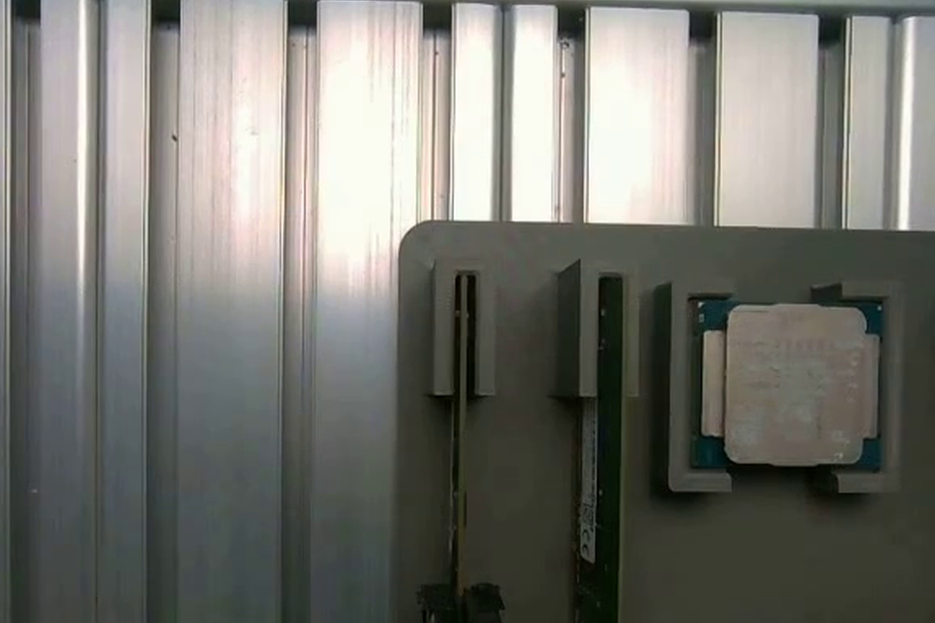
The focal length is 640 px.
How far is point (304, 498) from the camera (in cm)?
18.9
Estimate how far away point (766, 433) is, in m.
0.170
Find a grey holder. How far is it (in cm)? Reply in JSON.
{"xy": [529, 535], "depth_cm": 18.2}
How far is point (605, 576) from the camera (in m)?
0.163
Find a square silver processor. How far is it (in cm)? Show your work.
Pixel: (794, 386)
Edges: (800, 304), (800, 466)
Size in the image = 466 - 304 = 162 px
Physical size ≈ 4.3 cm
Distance from the camera = focal length * physical size / size in the image = 640 * 4.3 / 162 = 17.0 cm
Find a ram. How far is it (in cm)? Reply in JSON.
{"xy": [460, 422], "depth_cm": 16.2}
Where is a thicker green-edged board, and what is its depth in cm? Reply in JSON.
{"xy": [607, 453], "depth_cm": 16.1}
